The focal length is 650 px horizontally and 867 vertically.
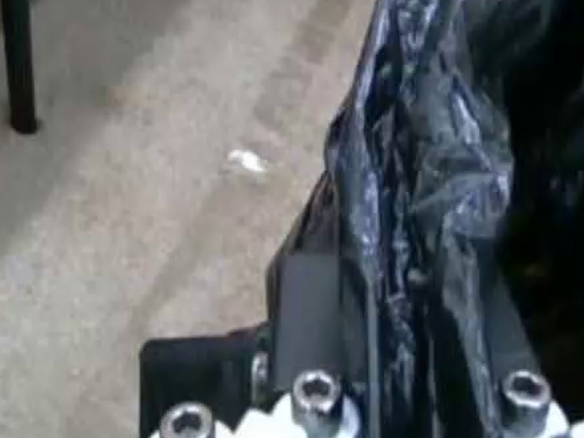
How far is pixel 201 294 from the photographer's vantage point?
58.2 cm

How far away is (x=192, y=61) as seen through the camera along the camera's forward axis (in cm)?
80.2

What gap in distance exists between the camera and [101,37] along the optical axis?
79.1 cm

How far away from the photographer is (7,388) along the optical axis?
488 mm

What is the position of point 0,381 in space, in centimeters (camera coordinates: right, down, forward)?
(-21.8, 9.2, 49.1)

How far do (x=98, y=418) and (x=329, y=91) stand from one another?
455mm

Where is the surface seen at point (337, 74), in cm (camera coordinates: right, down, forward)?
(6.0, -14.2, 85.6)

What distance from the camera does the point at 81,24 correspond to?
0.801 meters

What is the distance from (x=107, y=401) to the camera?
19.63 inches

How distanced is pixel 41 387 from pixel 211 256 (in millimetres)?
178

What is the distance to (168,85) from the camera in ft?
2.507

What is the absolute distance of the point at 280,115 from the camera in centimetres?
77.5

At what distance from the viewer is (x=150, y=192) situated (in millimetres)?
649

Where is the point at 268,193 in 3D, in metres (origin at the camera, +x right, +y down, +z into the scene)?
(-0.025, -0.019, 0.683)
